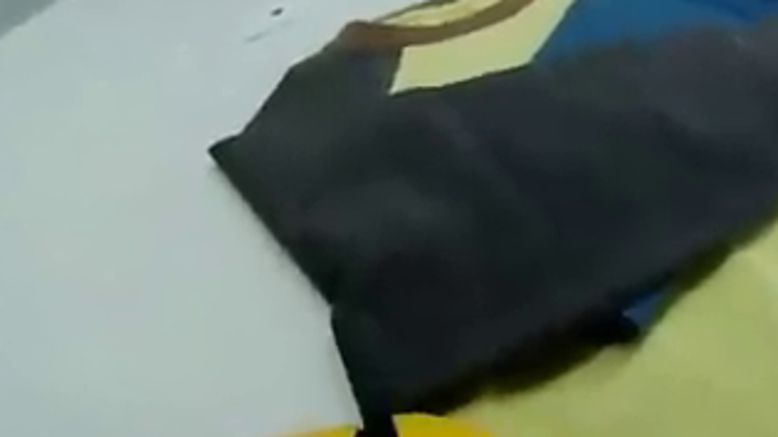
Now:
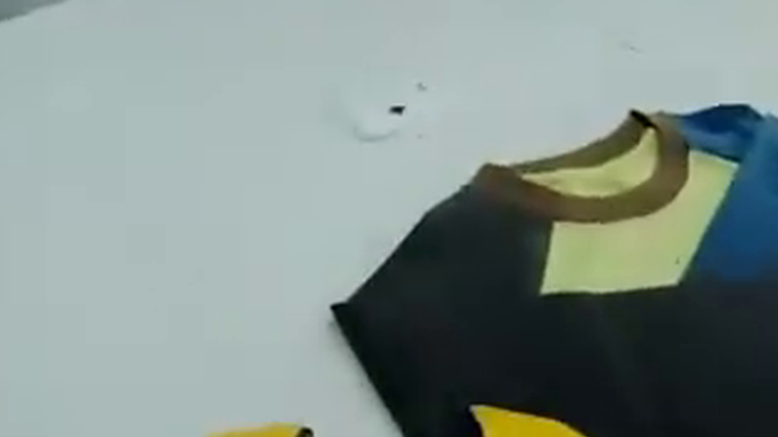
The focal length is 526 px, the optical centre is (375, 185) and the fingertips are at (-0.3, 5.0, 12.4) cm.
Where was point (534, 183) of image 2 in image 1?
[388, 25]
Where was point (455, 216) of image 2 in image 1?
[313, 65]
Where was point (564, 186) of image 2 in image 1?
[416, 21]
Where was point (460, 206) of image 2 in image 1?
[319, 57]
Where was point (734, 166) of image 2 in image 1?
out of view
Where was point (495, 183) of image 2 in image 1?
[354, 34]
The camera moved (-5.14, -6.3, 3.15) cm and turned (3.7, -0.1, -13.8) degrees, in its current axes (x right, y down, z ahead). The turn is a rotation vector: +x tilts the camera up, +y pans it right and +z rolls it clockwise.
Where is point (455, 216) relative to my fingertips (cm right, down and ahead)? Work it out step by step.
Same point in image 1: (313, 65)
Lens distortion: small
Corrected for the turn = (313, 65) rotated by (-3.7, 0.1, 13.8) degrees = (341, 89)
Shift in y = 89 - 216 = -127 px
Pixels from centre = 89 - 185 = -96 px
Depth = (focal length × move down - pixels from centre × move ahead) / shift = (526 × (-6.3) - (-96) × 3.15) / (-127) = (-3313.8 - (-302.4)) / (-127) = -3011.4 / (-127) = 23.7 cm
Right of the camera = (x - centre x) × depth / focal length = (455 - 375) × 23.7 / 526 = 3.6 cm
Down from the camera = (y - centre y) × depth / focal length = (216 - 185) × 23.7 / 526 = 1.4 cm
From the fingertips = (right, down, depth) - fingertips = (3.6, 1.4, 23.7) - (-0.3, 5.0, 12.4) = (3.9, -3.6, 11.3) cm
Is that point where the fingertips would close? no
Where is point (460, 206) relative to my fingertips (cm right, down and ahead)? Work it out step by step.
Same point in image 1: (319, 57)
Lens distortion: small
Corrected for the turn = (319, 57) rotated by (-3.7, 0.1, 13.8) degrees = (348, 83)
Shift in y = 83 - 206 = -123 px
Pixels from centre = 83 - 185 = -102 px
Depth = (focal length × move down - pixels from centre × move ahead) / shift = (526 × (-6.3) - (-102) × 3.15) / (-123) = (-3313.8 - (-321.3)) / (-123) = -2992.5 / (-123) = 24.3 cm
Right of the camera = (x - centre x) × depth / focal length = (460 - 375) × 24.3 / 526 = 3.9 cm
Down from the camera = (y - centre y) × depth / focal length = (206 - 185) × 24.3 / 526 = 1.0 cm
From the fingertips = (right, down, depth) - fingertips = (3.9, 1.0, 24.3) - (-0.3, 5.0, 12.4) = (4.2, -4.0, 11.9) cm
Is that point where the fingertips would close? no
